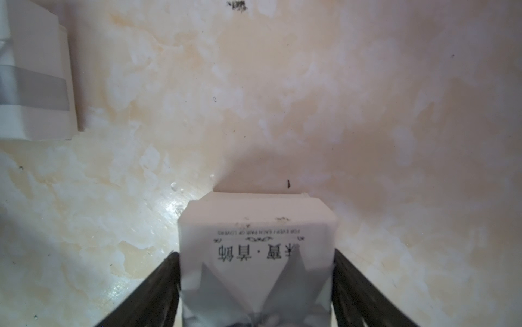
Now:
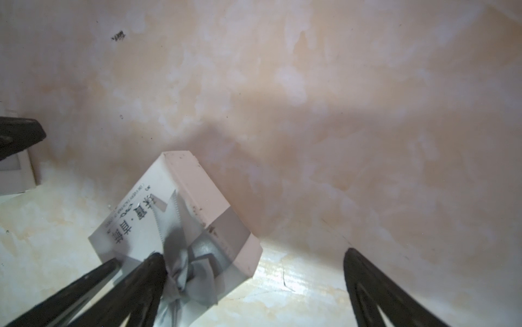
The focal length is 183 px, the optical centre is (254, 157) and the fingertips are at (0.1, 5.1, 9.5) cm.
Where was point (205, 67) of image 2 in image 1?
[328, 91]
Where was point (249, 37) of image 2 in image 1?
[383, 83]
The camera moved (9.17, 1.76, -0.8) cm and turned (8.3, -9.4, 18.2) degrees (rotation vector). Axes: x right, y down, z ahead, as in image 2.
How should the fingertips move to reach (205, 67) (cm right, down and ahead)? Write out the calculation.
Same point in image 1: (328, 91)
Lens distortion: small
Corrected for the turn = (328, 91) rotated by (-8.3, 9.4, -18.2) degrees = (339, 91)
Parallax in x = 339 - 205 = 134 px
Pixels from centre = 339 - 254 = 85 px
Depth = (focal length * move right - pixels from centre * move ahead) / parallax = (183 * 9.17 - 85 * (-0.8)) / 134 = (1678.11 - (-68)) / 134 = 1746.11 / 134 = 13.0 cm
Right of the camera: about -3.5 cm
Down from the camera: about -6.0 cm
Offset = (right, down, depth) - fingertips = (-3.5, -6.0, 13.0) - (0.1, 5.1, 9.5) = (-3.6, -11.1, 3.5) cm
If I closed now, would that point be between the fingertips? no
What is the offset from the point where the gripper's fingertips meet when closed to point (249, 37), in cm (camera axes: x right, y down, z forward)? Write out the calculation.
Same point in image 1: (383, 83)
Lens distortion: small
Corrected for the turn = (383, 83) rotated by (-8.3, 9.4, -18.2) degrees = (394, 62)
Parallax in x = 394 - 249 = 145 px
Pixels from centre = 394 - 254 = 140 px
Depth = (focal length * move right - pixels from centre * move ahead) / parallax = (183 * 9.17 - 140 * (-0.8)) / 145 = (1678.11 - (-112)) / 145 = 1790.11 / 145 = 12.3 cm
Right of the camera: about -0.3 cm
Down from the camera: about -7.5 cm
Offset = (right, down, depth) - fingertips = (-0.3, -7.5, 12.3) - (0.1, 5.1, 9.5) = (-0.4, -12.6, 2.8) cm
If I closed now, would that point be between the fingertips? no
